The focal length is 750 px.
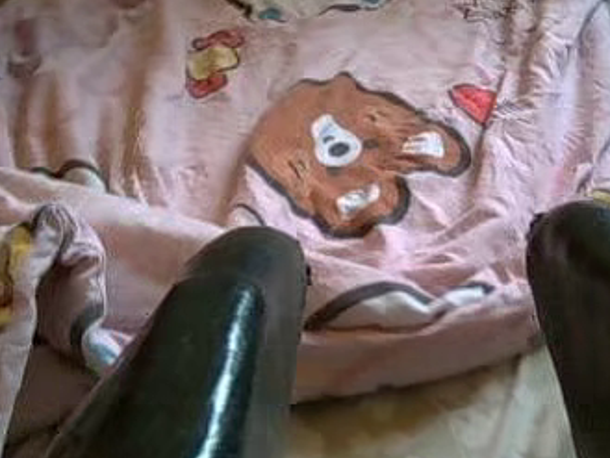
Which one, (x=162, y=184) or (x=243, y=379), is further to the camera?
(x=162, y=184)

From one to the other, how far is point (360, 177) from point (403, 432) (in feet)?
0.816

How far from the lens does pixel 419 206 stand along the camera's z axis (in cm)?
59.7

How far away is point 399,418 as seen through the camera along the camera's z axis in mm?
460

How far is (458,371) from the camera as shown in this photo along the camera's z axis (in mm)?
470

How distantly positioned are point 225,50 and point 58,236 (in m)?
0.435

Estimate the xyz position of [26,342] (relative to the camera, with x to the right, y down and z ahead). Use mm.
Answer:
(-142, 59, 408)

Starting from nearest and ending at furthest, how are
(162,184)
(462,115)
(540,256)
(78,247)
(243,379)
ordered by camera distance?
(243,379), (540,256), (78,247), (162,184), (462,115)

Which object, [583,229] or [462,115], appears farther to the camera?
[462,115]

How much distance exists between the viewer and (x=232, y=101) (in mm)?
740

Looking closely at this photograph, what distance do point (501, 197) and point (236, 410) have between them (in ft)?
1.774

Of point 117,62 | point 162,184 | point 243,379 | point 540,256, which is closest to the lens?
point 243,379

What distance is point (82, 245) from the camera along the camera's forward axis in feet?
1.444

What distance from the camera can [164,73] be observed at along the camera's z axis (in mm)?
754

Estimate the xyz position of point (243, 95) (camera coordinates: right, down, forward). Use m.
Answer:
(-0.058, -0.130, 0.748)

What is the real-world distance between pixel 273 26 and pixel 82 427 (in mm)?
824

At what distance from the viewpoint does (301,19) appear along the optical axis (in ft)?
2.840

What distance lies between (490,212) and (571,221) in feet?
1.598

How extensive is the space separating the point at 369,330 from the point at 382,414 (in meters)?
0.057

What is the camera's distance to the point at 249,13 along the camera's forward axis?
0.882 metres

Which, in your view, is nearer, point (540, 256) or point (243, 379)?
point (243, 379)

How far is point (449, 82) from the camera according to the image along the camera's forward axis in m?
0.747

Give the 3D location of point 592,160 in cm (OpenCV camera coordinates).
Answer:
(24.3, -5.8, 60.8)
